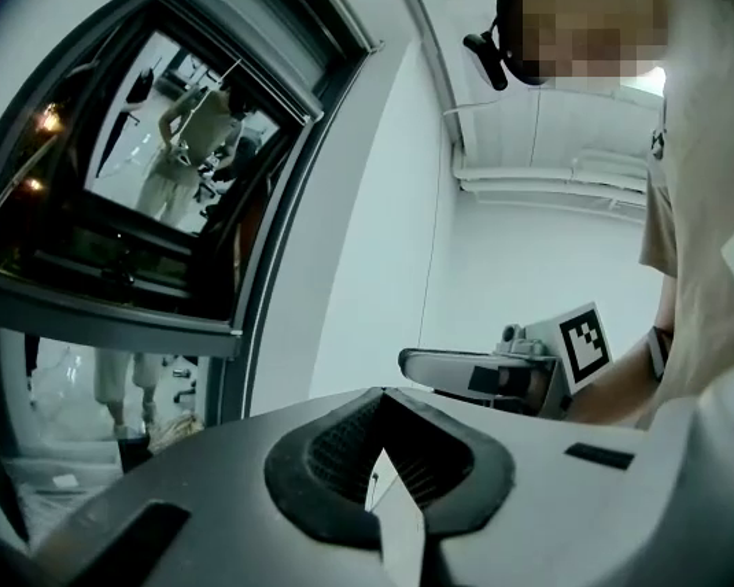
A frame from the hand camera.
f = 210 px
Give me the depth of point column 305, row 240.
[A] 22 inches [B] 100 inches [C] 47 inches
[A]

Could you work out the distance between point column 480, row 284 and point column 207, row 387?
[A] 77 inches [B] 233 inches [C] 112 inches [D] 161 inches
[A]

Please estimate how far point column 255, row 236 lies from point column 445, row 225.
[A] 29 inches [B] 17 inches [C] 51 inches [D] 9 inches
[C]

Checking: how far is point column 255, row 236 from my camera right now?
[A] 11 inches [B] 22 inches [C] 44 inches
[B]

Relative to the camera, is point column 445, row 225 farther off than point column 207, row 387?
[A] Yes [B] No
[A]

